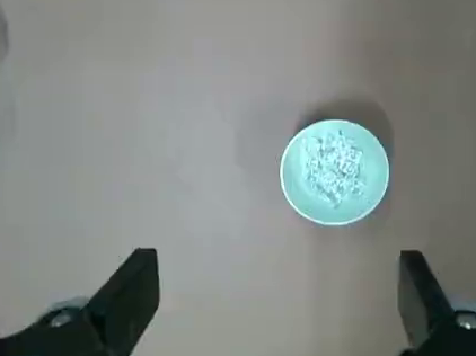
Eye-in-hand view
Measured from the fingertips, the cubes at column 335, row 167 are 42.4 centimetres away.
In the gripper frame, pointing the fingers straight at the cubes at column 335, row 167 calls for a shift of 4.2 centimetres to the right and 6.7 centimetres down.
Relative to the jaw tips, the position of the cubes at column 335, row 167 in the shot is higher.
